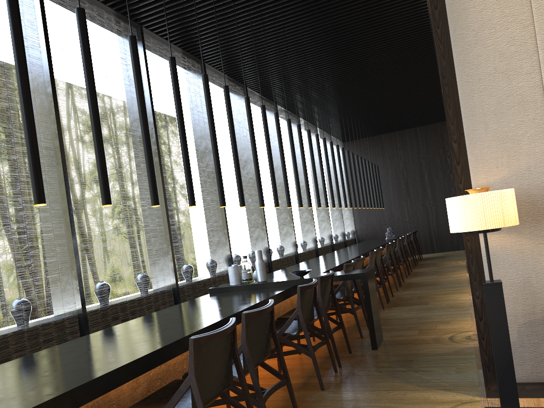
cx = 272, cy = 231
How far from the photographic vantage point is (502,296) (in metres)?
2.71

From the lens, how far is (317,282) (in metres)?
3.94

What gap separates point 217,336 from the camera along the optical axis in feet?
7.58

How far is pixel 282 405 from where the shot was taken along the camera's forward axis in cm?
345

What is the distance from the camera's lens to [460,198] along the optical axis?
2676 mm

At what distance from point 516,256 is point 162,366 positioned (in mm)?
2430

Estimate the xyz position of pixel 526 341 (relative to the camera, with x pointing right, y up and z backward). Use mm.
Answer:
(1614, -698, -2986)

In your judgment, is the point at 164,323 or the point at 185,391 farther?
the point at 164,323

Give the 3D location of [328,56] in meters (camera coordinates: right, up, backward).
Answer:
(0.89, 2.79, -7.49)

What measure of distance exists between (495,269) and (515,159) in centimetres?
71

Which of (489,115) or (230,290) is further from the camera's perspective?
(230,290)

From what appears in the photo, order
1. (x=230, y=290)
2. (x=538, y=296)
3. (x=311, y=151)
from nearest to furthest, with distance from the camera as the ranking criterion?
(x=538, y=296) < (x=230, y=290) < (x=311, y=151)

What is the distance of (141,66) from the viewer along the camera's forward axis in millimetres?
5619

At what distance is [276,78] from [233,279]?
4360mm

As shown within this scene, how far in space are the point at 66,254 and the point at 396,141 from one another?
12.4 meters

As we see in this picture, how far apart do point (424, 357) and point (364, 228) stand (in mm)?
11303

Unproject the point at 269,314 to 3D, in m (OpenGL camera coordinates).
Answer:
(-0.02, -0.53, -3.03)

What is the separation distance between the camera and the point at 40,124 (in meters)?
4.27

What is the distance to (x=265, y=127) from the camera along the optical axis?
5.75m

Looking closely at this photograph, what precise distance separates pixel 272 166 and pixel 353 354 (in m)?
2.46

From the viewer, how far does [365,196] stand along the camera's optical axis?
452 inches

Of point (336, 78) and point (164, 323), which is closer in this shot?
point (164, 323)

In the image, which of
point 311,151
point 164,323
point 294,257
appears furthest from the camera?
point 294,257
